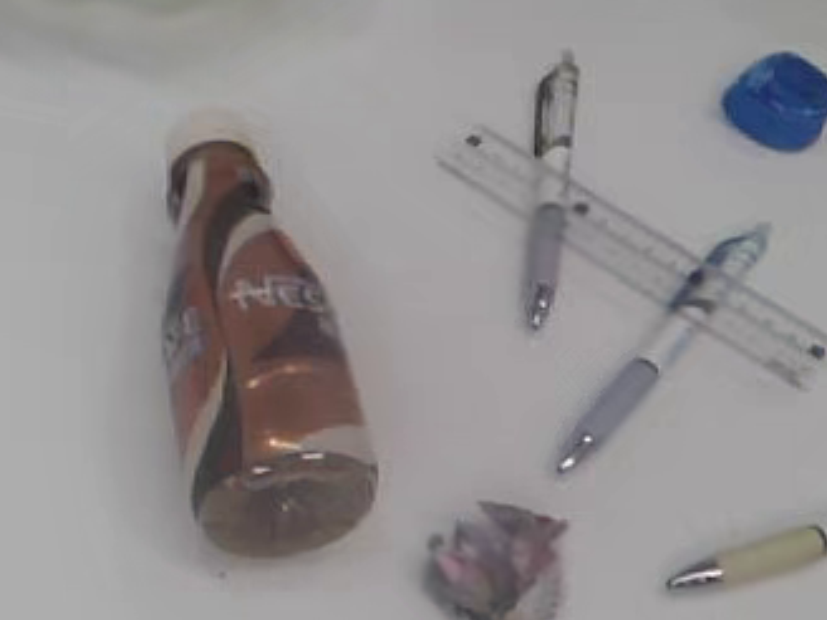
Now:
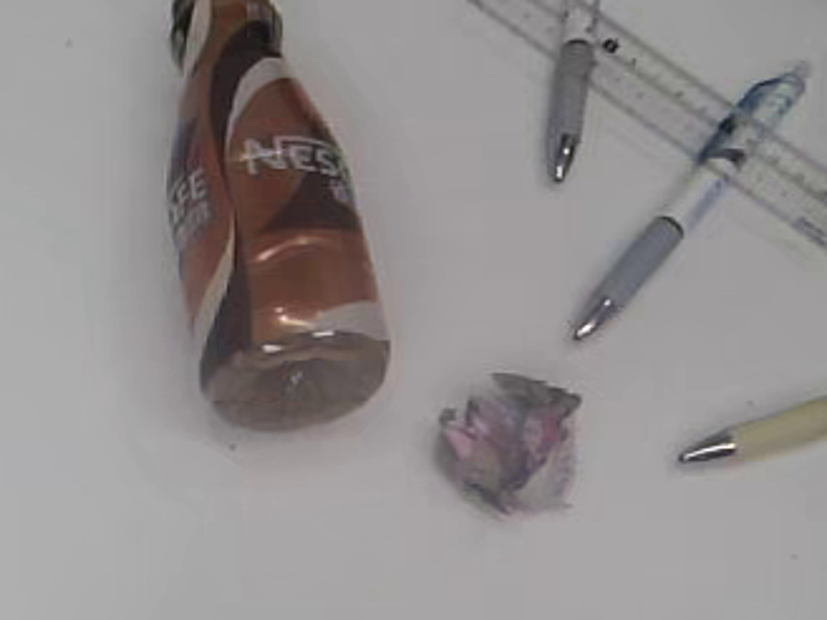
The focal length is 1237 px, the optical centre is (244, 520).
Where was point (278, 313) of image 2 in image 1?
[268, 436]
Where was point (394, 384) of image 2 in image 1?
[382, 512]
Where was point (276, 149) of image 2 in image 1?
[265, 288]
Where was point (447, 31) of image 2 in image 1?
[426, 196]
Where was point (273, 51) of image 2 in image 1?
[263, 208]
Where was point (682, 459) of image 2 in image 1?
[669, 585]
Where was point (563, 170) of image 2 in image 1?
[540, 318]
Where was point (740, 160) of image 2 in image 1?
[710, 308]
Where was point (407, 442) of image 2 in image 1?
[396, 570]
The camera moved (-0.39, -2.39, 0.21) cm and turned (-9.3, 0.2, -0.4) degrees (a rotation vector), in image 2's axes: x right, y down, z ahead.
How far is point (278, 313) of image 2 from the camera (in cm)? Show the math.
In image 1: (268, 436)
Lens distortion: small
Corrected for the turn = (268, 436) rotated by (9.3, -0.2, 0.4) degrees = (266, 230)
Disparity in y = 230 - 313 = -83 px
Pixels from centre = 230 - 520 = -290 px
Depth = (focal length × move down - pixels from centre × move ahead) / disparity = (1237 × (-2.39) - (-290) × 0.21) / (-83) = (-2956.43 - (-60.9)) / (-83) = -2895.53 / (-83) = 34.9 cm
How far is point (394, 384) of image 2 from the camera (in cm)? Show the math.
In image 1: (382, 512)
Lens distortion: small
Corrected for the turn = (382, 512) rotated by (9.3, -0.2, 0.4) degrees = (380, 310)
Disparity in y = 310 - 384 = -74 px
Pixels from centre = 310 - 520 = -210 px
Depth = (focal length × move down - pixels from centre × move ahead) / disparity = (1237 × (-2.39) - (-210) × 0.21) / (-74) = (-2956.43 - (-44.1)) / (-74) = -2912.33 / (-74) = 39.4 cm
